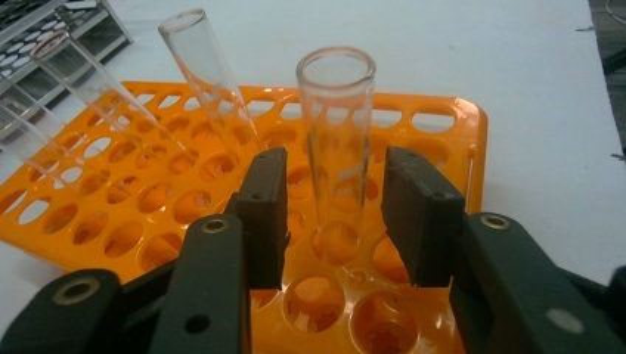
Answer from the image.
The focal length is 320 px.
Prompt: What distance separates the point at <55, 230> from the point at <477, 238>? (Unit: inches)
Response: The estimated distance from the point at <477, 238> to the point at <55, 230> is 7.2 inches.

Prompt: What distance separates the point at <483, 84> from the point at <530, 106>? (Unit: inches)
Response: The estimated distance from the point at <530, 106> to the point at <483, 84> is 1.3 inches.

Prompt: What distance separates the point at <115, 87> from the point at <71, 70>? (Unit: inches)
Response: The estimated distance from the point at <71, 70> to the point at <115, 87> is 0.6 inches.

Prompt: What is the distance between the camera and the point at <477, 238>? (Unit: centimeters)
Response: The point at <477, 238> is at a depth of 6.5 centimeters.

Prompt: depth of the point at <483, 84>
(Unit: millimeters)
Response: Looking through the camera, the point at <483, 84> is about 212 millimeters away.

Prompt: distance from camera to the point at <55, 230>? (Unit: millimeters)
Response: The point at <55, 230> is at a depth of 154 millimeters.

